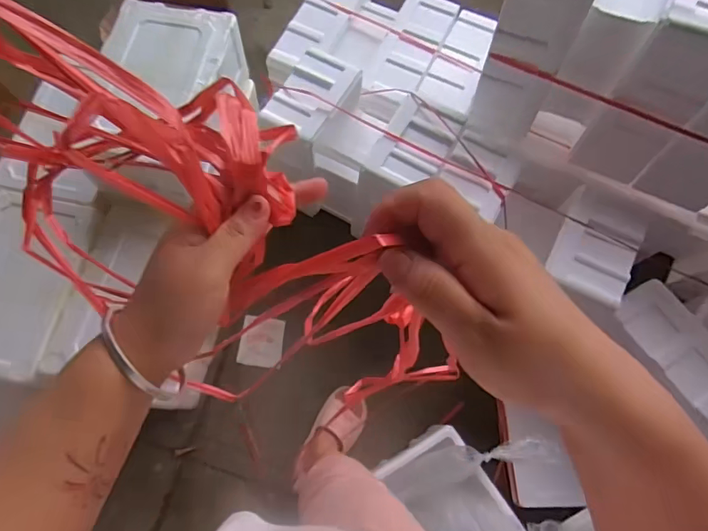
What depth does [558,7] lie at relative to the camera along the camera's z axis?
88.3cm

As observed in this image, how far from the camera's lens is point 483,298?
19.4 cm

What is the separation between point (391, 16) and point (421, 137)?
1.602ft

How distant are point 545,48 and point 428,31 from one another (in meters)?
0.443

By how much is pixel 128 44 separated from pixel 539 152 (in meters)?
0.977

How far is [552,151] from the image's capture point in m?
1.171

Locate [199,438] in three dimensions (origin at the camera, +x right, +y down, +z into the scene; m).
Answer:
(-0.401, 0.449, 1.146)

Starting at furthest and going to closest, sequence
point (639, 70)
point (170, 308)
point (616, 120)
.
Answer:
point (616, 120), point (639, 70), point (170, 308)

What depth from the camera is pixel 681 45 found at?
2.820 feet

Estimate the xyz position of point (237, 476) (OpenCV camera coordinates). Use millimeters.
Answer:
(-305, 546, 1153)

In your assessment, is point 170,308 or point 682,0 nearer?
point 170,308

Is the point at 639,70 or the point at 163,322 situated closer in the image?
the point at 163,322

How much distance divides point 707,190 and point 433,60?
0.711 meters

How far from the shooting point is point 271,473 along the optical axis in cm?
116.2

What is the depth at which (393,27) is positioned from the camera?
130.8 cm

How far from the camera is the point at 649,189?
112.5 cm

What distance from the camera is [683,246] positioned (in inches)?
48.45

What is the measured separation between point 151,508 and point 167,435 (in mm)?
175

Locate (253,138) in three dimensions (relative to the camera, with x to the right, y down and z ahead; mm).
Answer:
(-59, -74, 261)

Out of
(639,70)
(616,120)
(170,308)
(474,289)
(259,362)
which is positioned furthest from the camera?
(259,362)

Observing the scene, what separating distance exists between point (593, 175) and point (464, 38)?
1.701ft

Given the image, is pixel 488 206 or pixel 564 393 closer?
pixel 564 393

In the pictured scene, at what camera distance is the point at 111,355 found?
0.233m
